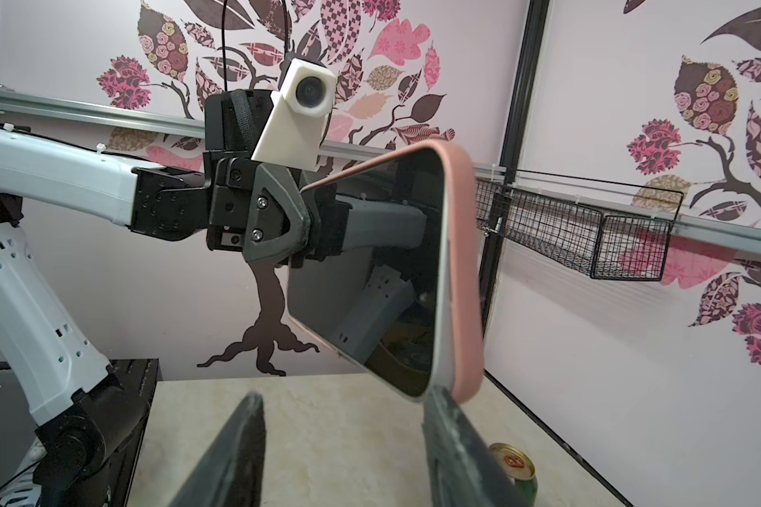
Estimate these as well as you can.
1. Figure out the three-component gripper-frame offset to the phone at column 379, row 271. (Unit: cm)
right by 1.1 cm, up by 0.7 cm, forward by 4.7 cm
